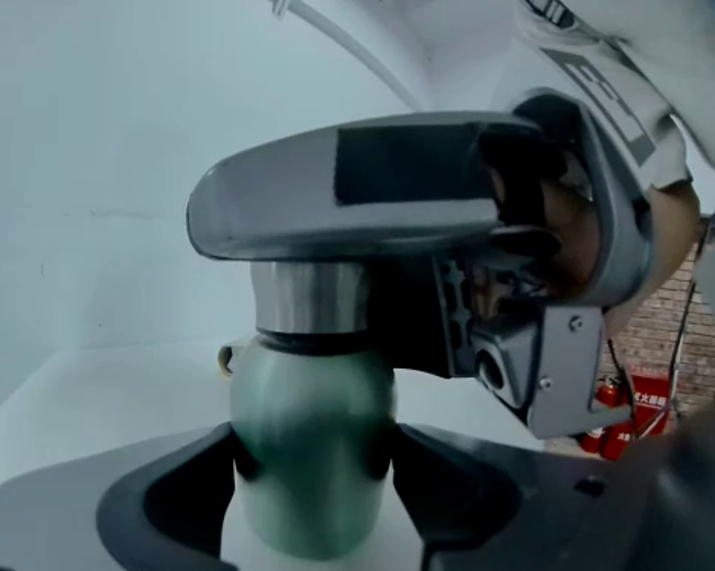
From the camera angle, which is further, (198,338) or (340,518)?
(198,338)

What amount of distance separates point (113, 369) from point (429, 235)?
434mm

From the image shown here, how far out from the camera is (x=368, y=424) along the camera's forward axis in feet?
0.224

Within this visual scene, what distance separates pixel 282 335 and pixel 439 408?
0.239 meters

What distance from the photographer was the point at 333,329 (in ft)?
0.230

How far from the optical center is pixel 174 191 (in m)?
0.422

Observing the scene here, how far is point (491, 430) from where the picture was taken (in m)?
0.190

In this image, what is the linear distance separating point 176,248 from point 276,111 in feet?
1.816

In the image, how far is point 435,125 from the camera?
0.180 ft

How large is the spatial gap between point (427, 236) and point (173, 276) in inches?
22.08

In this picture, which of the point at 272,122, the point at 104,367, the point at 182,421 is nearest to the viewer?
the point at 182,421

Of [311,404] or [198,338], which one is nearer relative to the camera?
[311,404]

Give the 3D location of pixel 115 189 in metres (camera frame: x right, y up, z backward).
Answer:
(-0.500, 0.230, -0.317)

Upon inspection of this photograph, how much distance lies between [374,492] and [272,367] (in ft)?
0.219

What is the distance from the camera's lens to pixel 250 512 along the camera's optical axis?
0.208 feet

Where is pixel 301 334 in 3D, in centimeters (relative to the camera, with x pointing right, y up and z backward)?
(-1.7, -1.5, -6.8)

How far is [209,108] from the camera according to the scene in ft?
1.553

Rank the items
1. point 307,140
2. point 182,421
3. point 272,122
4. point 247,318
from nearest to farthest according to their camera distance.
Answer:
1. point 307,140
2. point 182,421
3. point 247,318
4. point 272,122

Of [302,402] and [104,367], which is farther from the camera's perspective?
[104,367]

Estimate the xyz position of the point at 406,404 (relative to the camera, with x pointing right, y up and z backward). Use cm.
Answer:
(6.0, -13.5, -24.6)

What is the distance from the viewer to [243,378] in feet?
0.223

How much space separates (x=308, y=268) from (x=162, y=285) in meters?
0.530

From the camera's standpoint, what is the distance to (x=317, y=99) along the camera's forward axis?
0.779 m
